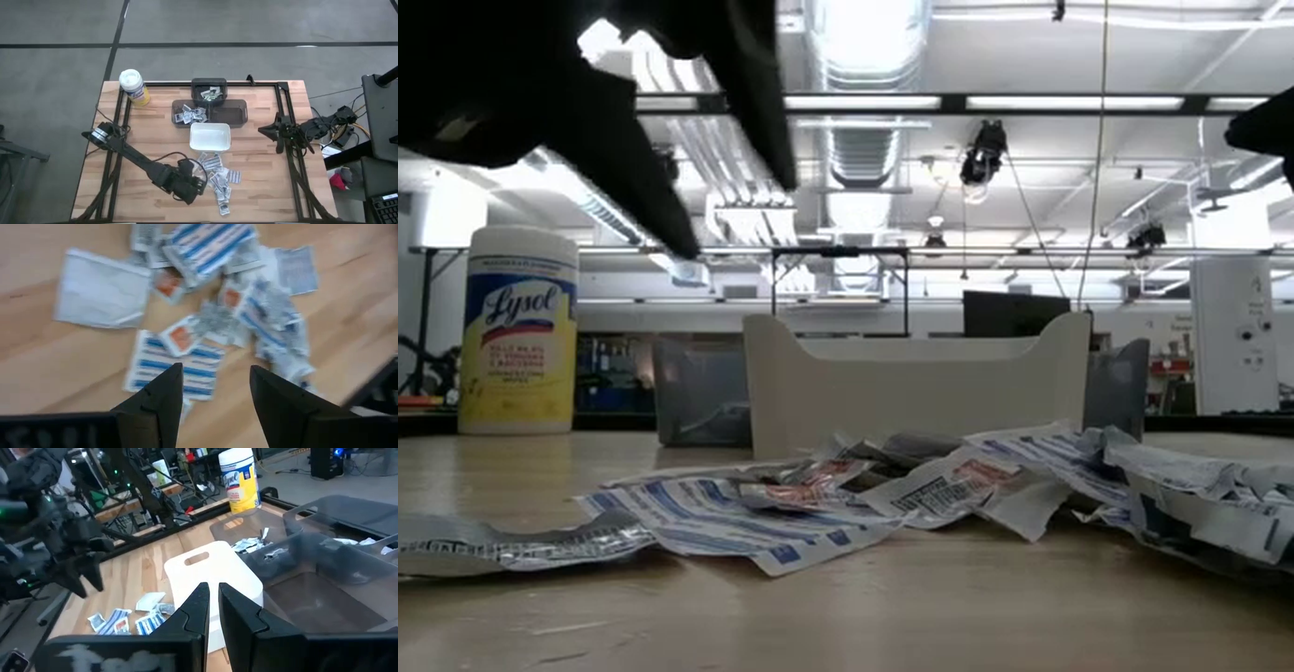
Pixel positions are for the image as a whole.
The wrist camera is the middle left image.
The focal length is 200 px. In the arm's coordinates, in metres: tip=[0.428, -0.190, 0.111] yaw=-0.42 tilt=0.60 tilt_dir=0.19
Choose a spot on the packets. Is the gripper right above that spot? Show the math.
Packets: pixel (205, 310)
Spot straight below the gripper: (165, 357)
Error right in the picture ≈ 0.040 m
Error up in the picture ≈ 0.044 m
Picture right, in the arm's axes = (cos(yaw), sin(yaw)) = (cos(-0.42), sin(-0.42)) = (0.913, -0.408)
Picture up, in the arm's axes = (-sin(yaw), cos(yaw)) = (0.408, 0.913)
Move = error right * picture right + error up * picture up = 0.040 * (0.913, -0.408) + 0.044 * (0.408, 0.913) = (0.054, 0.024) m
Goal = tip + move = (0.428, -0.190) + (0.054, 0.024) = (0.482, -0.166) m
Distance to move = sqrt(0.054^2 + 0.024^2) = 0.059 m
Lined up (within 0.02 m)? 0.059 >= 0.02, so no
